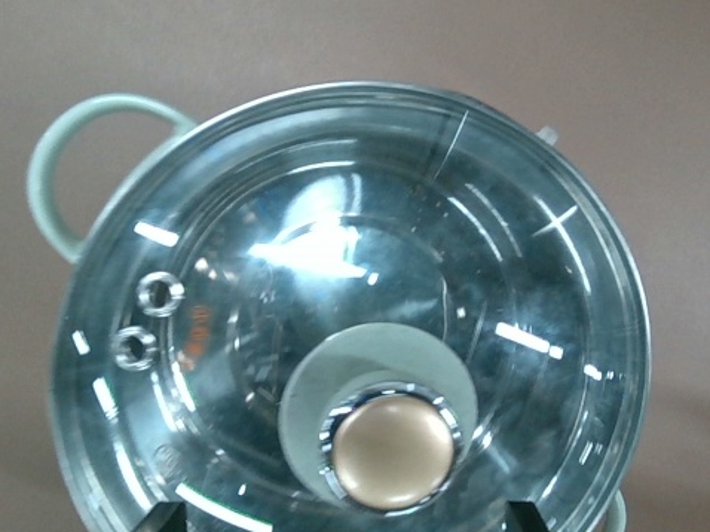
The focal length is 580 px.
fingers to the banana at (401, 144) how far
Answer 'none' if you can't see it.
none
